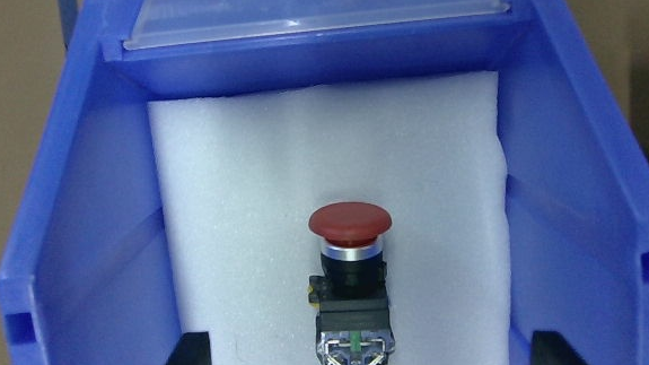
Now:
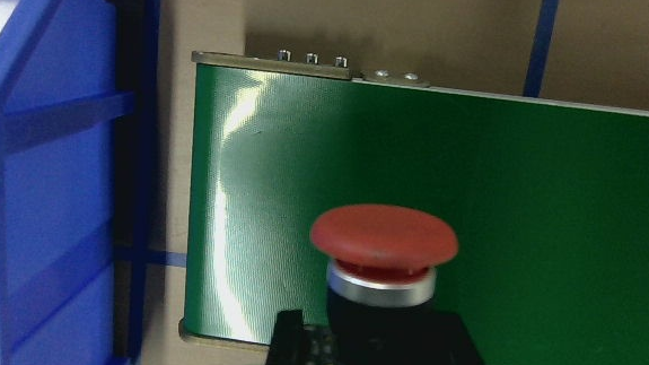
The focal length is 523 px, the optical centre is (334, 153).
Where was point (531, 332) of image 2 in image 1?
out of view
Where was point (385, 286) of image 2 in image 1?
moved
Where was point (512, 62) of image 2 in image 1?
out of view
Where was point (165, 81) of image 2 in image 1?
hidden
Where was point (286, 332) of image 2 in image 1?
on the gripper
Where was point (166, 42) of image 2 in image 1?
hidden
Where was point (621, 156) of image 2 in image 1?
out of view
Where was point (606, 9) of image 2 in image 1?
out of view
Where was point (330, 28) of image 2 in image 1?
out of view
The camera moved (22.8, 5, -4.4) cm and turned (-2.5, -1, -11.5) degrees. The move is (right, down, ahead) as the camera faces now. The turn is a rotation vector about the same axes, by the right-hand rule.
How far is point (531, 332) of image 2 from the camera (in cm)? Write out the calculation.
Match in image 1: out of view, so can't triangulate
Estimated depth ≈ 28.5 cm
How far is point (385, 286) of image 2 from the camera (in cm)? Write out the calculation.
Match in image 1: it moved, so can't triangulate
Estimated depth ≈ 13.3 cm
